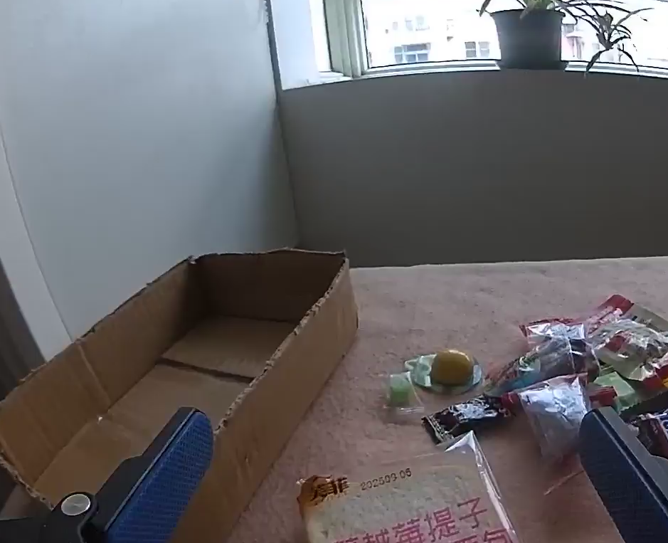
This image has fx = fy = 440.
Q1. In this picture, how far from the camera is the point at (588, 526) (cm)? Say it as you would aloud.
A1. Sixteen centimetres.

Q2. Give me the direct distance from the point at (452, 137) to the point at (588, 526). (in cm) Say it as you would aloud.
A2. Seventy-four centimetres.

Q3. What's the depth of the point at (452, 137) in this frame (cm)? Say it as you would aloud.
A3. Seventy-eight centimetres.

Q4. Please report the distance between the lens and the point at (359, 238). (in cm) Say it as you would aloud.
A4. Ninety-one centimetres.

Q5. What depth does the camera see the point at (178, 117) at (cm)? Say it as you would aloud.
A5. Fifty-one centimetres.

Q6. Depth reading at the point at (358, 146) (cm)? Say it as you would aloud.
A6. Eighty-three centimetres.

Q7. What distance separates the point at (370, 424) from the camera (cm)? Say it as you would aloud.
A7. Twenty-five centimetres.

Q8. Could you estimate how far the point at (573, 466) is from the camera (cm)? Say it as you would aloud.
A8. Nineteen centimetres.

